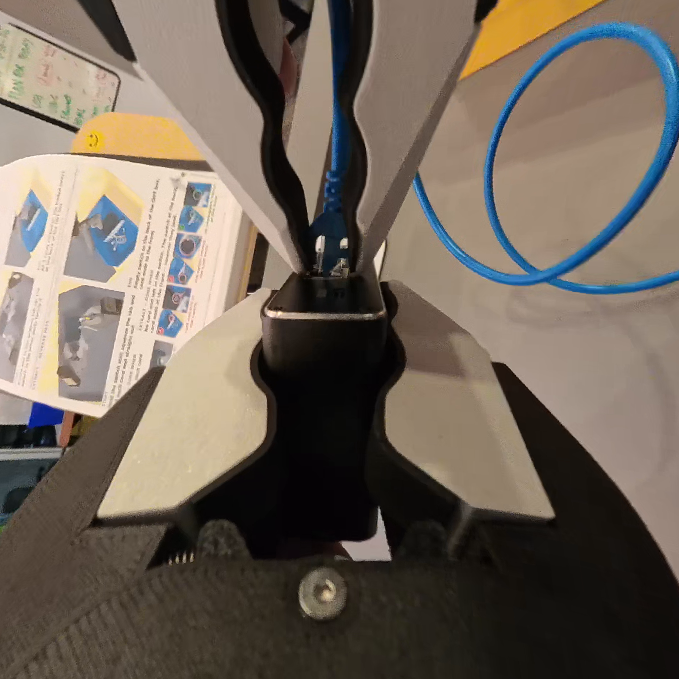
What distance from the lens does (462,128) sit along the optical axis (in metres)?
0.406

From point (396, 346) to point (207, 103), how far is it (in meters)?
0.067

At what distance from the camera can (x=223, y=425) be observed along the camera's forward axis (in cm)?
7.7

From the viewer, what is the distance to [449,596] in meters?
0.051

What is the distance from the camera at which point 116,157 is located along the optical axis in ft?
1.399

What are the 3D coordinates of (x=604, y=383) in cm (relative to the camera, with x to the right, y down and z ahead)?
(18.6, 2.9, 28.4)

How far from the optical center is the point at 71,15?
4328 millimetres

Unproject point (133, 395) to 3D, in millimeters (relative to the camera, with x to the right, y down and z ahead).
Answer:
(-44, 12, 83)

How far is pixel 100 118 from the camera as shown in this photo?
0.433 meters

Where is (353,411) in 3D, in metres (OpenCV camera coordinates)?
(0.003, 0.017, 0.093)

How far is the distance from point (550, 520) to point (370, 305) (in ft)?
0.168

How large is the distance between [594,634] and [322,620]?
0.033m

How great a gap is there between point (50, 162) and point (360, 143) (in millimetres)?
525

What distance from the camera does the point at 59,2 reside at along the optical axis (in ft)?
14.430

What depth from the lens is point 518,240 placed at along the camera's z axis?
13.59 inches

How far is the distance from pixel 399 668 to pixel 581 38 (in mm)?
371

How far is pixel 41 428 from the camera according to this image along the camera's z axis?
3.573m
